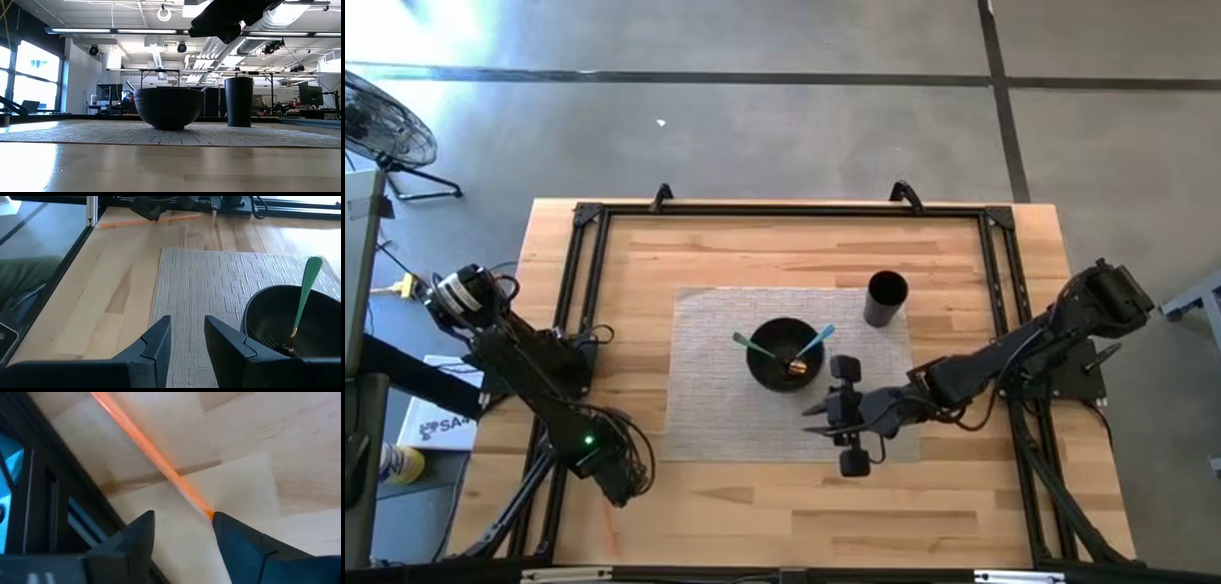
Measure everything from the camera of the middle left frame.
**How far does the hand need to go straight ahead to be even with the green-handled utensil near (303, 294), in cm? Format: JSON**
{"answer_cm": 11.2}

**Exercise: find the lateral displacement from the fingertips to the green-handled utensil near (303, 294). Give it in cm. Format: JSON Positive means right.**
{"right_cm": 15.8}

